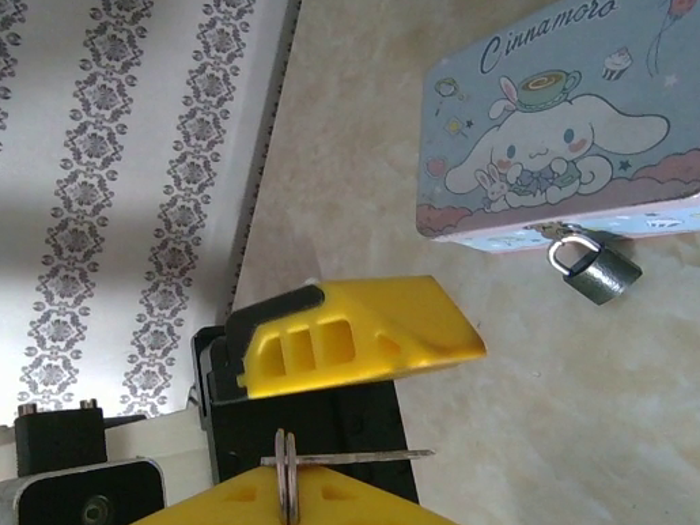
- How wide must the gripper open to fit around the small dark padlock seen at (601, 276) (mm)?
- 30 mm.
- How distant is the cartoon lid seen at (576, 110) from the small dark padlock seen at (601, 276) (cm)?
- 9.9 cm.
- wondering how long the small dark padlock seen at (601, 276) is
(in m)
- 0.050 m.
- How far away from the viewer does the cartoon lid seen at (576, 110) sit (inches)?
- 11.2 in.
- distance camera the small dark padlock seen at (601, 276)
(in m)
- 0.314 m.
